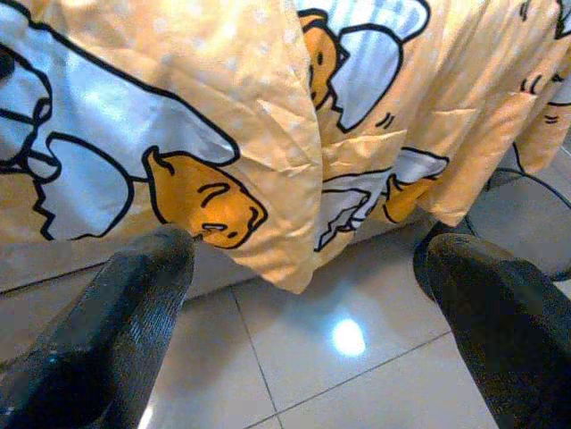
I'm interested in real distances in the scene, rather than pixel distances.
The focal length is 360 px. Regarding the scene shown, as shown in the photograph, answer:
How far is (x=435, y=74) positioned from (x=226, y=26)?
0.830 ft

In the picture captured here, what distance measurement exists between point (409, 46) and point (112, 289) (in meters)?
0.398

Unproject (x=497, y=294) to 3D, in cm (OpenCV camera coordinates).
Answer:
(4.3, 1.6, 7.3)

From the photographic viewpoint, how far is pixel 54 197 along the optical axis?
0.323m

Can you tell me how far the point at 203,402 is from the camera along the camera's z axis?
0.671 m

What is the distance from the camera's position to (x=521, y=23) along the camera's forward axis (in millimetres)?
425

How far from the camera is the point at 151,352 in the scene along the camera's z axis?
74 mm

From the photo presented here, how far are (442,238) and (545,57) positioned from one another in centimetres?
52.3

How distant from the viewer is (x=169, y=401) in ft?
2.178

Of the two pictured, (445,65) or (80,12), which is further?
(445,65)

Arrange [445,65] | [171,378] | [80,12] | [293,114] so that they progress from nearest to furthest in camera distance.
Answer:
[80,12], [293,114], [445,65], [171,378]

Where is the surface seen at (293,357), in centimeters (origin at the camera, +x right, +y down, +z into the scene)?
(1.7, 28.9, 72.6)

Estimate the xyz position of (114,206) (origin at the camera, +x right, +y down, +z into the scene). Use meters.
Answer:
(-0.166, -0.007, 0.355)

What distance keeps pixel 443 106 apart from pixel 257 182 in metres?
0.274

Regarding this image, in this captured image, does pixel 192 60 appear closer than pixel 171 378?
Yes

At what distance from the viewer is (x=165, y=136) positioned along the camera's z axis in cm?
31.8

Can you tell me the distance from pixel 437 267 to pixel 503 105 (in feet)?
1.680

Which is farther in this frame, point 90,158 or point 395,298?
point 395,298

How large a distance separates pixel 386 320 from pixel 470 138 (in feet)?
1.421

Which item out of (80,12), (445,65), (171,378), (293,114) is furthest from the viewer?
(171,378)

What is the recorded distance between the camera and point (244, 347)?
28.45 inches

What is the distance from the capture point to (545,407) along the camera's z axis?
62mm

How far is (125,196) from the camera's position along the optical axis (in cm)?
35.2
